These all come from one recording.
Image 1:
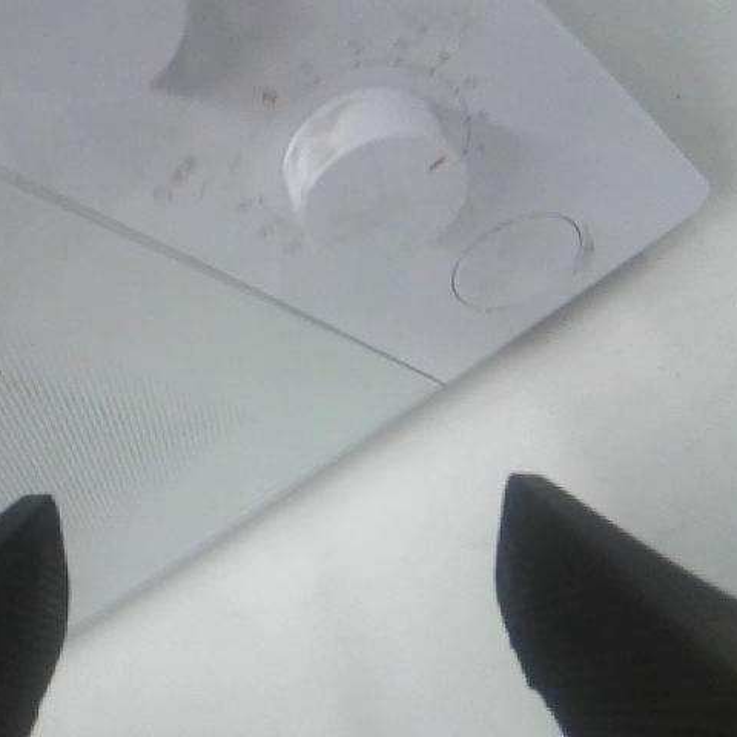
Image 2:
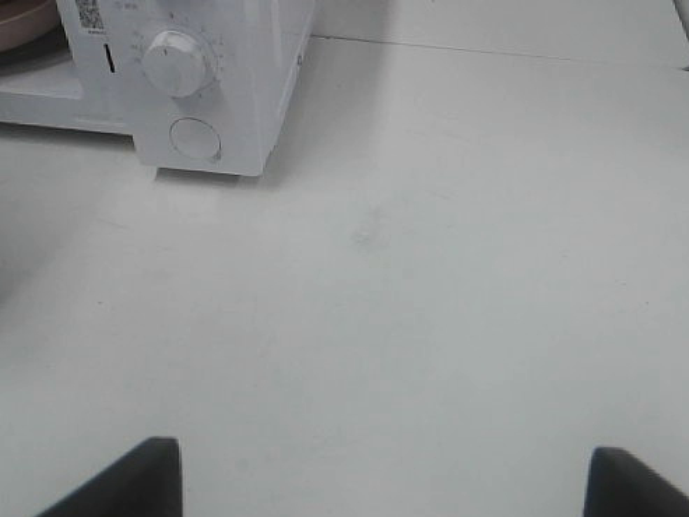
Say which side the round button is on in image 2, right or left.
Left.
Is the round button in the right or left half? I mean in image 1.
Right.
